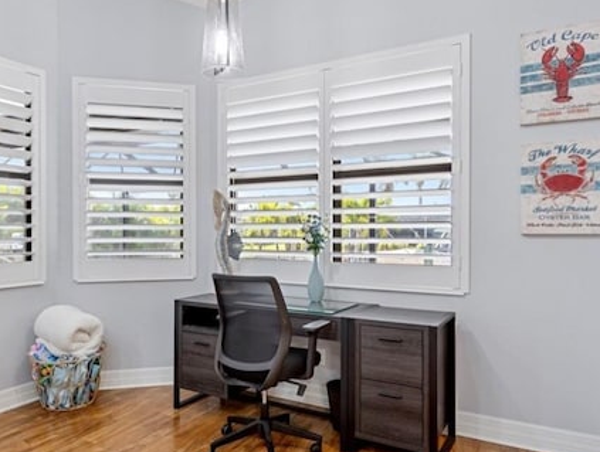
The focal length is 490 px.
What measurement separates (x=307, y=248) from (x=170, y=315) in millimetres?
1254

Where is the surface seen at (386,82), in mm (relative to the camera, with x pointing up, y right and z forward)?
(942, 559, 3290)

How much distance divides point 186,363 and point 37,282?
3.98 feet

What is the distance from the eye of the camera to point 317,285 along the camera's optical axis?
10.6 ft

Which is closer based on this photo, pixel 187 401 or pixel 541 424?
pixel 541 424

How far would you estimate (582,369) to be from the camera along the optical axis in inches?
110

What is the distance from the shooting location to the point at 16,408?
3.22 m

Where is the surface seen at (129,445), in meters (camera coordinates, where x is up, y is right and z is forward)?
(-1.26, -0.98, 2.76)

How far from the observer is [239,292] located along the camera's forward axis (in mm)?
2605

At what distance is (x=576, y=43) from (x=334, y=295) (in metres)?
2.04

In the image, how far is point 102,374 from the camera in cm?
364

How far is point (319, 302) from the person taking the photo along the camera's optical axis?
10.7ft

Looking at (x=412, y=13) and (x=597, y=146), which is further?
(x=412, y=13)

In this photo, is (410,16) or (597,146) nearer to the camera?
(597,146)

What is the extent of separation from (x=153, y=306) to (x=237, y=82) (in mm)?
1874

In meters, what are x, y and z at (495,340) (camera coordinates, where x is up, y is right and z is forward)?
(-0.67, 1.13, 2.99)

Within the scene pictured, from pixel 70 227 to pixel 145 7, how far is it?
181 centimetres

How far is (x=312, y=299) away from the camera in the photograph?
3254 millimetres

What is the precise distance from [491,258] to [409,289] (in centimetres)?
52

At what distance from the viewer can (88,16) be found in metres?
3.59

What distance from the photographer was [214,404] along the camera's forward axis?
3.44m
